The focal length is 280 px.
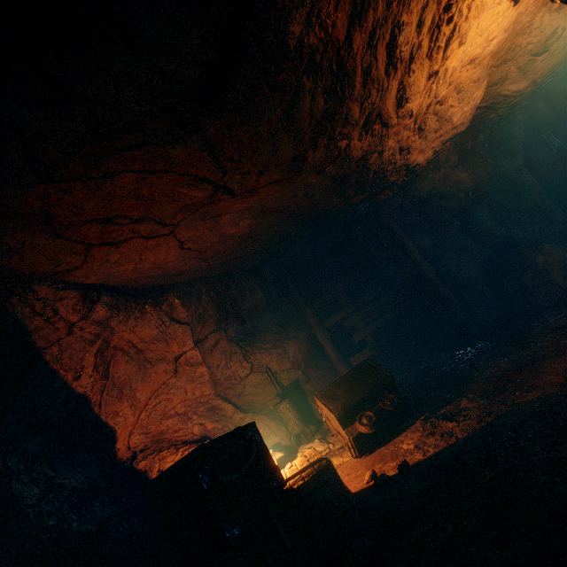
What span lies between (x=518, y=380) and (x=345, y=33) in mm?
5425

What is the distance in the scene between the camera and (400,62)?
3.74 metres

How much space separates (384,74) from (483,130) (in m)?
6.30

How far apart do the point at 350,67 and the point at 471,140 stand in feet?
21.9

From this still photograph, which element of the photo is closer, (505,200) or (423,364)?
(423,364)

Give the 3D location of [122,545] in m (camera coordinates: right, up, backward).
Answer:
(-2.47, -4.03, -4.36)

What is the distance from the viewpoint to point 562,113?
36.0 ft

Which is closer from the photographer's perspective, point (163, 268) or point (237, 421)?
point (163, 268)

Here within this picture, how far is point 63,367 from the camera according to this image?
197 inches

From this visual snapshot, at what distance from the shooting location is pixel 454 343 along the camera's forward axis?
750 cm

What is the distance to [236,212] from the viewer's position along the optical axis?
16.8 ft

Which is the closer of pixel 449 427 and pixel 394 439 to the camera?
pixel 449 427

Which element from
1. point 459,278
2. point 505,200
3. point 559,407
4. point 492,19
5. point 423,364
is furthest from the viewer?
point 505,200

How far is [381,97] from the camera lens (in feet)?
12.7

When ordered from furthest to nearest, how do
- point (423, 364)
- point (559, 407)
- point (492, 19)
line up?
point (423, 364) > point (492, 19) > point (559, 407)

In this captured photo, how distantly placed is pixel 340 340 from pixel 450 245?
16.0 ft

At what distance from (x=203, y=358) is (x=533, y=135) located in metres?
14.1

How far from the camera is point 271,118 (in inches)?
126

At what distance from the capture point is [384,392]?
5645 mm

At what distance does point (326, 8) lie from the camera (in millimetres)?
2648

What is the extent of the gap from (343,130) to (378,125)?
92 centimetres

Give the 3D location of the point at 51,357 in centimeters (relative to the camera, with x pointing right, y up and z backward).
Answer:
(-394, -126, -482)

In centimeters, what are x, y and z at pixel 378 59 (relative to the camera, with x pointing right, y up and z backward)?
(116, 272, -344)
